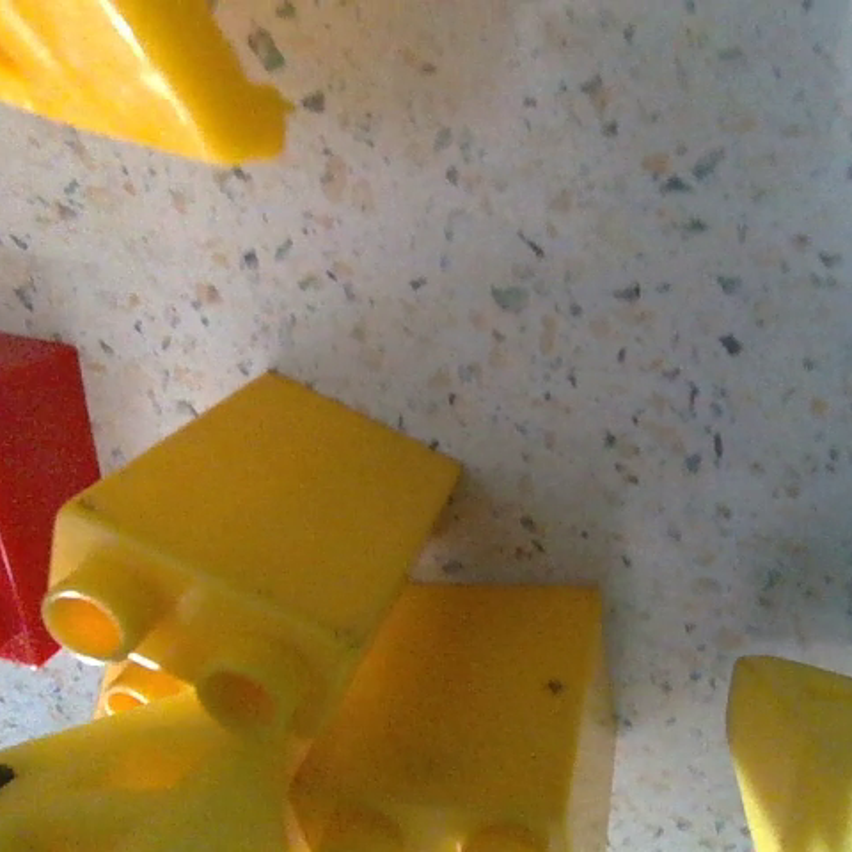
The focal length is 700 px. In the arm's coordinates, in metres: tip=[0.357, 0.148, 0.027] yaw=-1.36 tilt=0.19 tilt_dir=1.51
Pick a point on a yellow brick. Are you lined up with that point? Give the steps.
Yellow brick: pixel (464, 710)
Spot straight below the gripper: (529, 691)
Gap right in the image ~ -0.007 m
Gap up in the image ~ 0.005 m, after correcting for the viewing angle (in raw pixels, the point is below the landing spot)
Image right, in the arm's axes = (cos(yaw), sin(yaw)) = (cos(-1.36), sin(-1.36)) = (0.209, -0.978)
Image up, in the arm's axes = (-sin(yaw), cos(yaw)) = (0.978, 0.209)
Move = gap right * image right + gap up * image up = -0.007 * (0.209, -0.978) + 0.005 * (0.978, 0.209) = (0.003, 0.008) m
Goal = tip + move = (0.357, 0.148) + (0.003, 0.008) = (0.360, 0.156) m
Length of the move = sqrt(0.003**2 + 0.008**2) = 0.009 m
Lined up (within 0.02 m)? 0.009 < 0.02, so yes
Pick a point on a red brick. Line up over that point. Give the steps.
Red brick: pixel (11, 480)
Spot straight below the gripper: (529, 691)
Gap right in the image ~ -0.074 m
Gap up in the image ~ 0.025 m
Image right, in the arm's axes = (cos(yaw), sin(yaw)) = (cos(-1.36), sin(-1.36)) = (0.209, -0.978)
Image up, in the arm's axes = (-sin(yaw), cos(yaw)) = (0.978, 0.209)
Move = gap right * image right + gap up * image up = -0.074 * (0.209, -0.978) + 0.025 * (0.978, 0.209) = (0.009, 0.078) m
Goal = tip + move = (0.357, 0.148) + (0.009, 0.078) = (0.366, 0.226) m
Length of the move = sqrt(0.009**2 + 0.078**2) = 0.079 m
Lined up already (within 0.02 m)? 0.079 >= 0.02, so no
